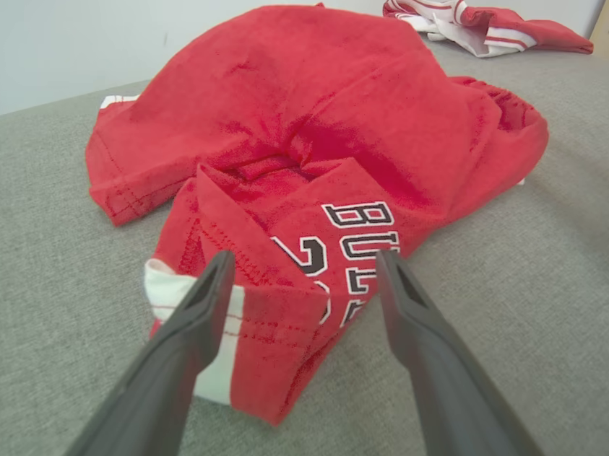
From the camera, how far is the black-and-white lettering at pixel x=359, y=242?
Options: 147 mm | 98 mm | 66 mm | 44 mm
147 mm
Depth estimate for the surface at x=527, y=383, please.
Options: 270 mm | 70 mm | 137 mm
137 mm
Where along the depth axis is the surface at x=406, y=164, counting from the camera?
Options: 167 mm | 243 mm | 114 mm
167 mm
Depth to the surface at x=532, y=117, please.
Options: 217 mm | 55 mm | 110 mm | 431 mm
217 mm
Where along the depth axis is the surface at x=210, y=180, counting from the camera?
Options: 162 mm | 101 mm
162 mm
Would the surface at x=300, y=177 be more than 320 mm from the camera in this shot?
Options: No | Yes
No
